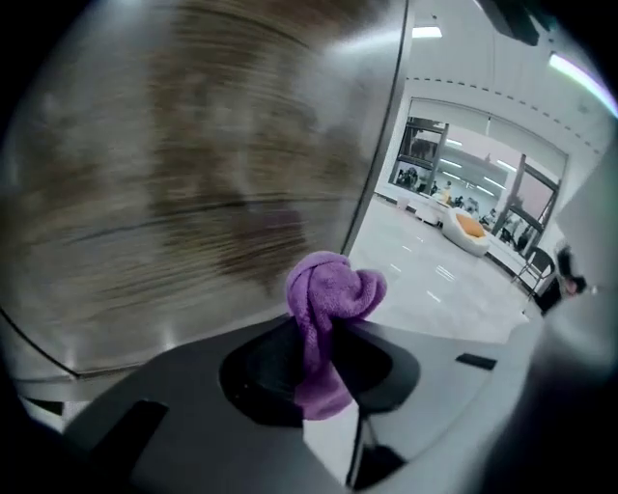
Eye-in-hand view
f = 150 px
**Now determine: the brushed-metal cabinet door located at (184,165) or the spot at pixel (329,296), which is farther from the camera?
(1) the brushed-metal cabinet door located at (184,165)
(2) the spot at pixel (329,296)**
2

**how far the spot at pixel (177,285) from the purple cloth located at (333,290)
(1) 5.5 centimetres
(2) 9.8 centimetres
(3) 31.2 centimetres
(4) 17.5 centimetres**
2

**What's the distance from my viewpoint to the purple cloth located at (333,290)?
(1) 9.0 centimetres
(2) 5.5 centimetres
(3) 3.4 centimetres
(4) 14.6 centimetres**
1

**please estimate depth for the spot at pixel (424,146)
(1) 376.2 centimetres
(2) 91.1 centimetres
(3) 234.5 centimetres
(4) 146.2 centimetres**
3

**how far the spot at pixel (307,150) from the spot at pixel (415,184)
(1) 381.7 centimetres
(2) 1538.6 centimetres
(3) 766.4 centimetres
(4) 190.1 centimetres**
1

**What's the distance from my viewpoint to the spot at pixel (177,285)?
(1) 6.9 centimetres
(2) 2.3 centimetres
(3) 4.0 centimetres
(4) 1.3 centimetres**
1

